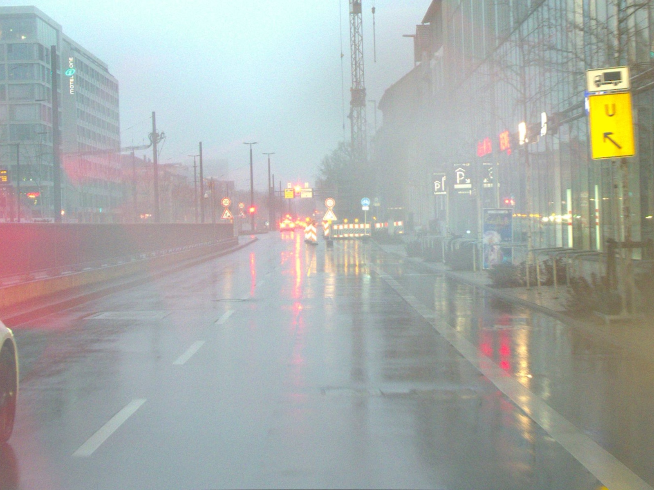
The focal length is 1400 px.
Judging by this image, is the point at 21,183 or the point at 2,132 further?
the point at 21,183

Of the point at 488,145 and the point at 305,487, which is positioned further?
the point at 488,145

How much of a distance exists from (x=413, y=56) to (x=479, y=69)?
0.94 m

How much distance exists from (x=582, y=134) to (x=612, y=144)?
0.43 metres

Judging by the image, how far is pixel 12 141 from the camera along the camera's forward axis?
52.1m

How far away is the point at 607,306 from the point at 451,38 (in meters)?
5.00

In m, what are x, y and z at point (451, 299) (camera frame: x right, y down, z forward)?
(1.75, 0.76, 19.71)

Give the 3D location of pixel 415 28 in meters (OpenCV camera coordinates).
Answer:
(1.26, -3.04, 19.76)

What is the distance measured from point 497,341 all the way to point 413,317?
1.21 metres

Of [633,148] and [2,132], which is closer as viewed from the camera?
[633,148]

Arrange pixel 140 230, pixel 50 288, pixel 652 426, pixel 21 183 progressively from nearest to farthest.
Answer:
pixel 652 426
pixel 50 288
pixel 140 230
pixel 21 183

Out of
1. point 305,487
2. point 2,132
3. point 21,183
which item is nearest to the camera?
point 305,487

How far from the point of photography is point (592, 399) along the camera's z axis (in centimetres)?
1952

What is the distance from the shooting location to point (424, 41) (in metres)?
19.7

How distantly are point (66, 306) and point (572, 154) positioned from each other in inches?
360

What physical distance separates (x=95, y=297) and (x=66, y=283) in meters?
0.63

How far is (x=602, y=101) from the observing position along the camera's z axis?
19.5 metres

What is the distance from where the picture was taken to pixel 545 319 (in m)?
19.7

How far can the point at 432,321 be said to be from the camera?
19.9 m

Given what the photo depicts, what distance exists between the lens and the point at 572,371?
19420 mm

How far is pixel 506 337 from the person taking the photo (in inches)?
775

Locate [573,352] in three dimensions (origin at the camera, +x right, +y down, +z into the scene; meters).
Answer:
(3.43, 1.49, 19.55)

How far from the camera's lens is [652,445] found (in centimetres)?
1925
